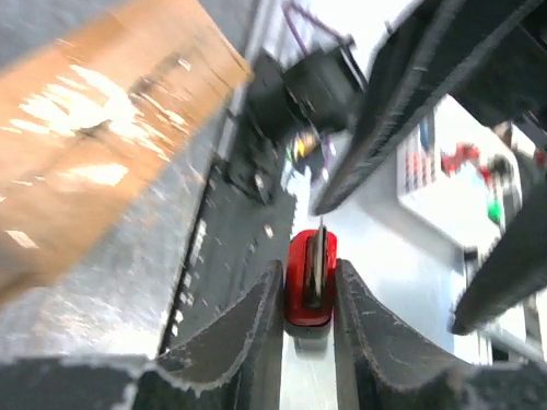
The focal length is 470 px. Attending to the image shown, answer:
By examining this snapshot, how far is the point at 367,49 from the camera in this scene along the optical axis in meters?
0.793

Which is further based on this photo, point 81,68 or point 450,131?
point 450,131

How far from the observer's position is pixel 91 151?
0.748 feet

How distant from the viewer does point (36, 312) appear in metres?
0.348

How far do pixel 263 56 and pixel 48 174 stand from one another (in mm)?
431

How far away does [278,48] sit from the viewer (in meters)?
0.631

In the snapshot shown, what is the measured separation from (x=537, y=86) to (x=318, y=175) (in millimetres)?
441

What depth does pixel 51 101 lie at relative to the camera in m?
0.222

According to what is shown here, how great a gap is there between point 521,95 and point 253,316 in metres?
0.137

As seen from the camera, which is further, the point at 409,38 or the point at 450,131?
the point at 450,131

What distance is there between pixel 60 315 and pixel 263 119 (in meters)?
0.283

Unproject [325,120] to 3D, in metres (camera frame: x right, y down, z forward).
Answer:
(0.053, -0.084, 0.468)

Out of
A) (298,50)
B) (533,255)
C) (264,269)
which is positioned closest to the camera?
(533,255)

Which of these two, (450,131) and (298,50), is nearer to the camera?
(298,50)

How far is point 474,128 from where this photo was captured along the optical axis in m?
0.808

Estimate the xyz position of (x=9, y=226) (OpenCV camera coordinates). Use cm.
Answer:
(-10.4, 0.9, 19.5)

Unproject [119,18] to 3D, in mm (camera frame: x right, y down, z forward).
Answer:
(-82, -100, 261)

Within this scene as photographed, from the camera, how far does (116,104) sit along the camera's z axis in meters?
0.244

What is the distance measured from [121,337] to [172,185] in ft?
0.476

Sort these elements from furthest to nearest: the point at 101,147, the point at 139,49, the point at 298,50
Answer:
the point at 298,50
the point at 139,49
the point at 101,147

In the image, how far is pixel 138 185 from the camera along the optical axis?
0.240 meters

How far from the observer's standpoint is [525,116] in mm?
180

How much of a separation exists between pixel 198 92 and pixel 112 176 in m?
0.082
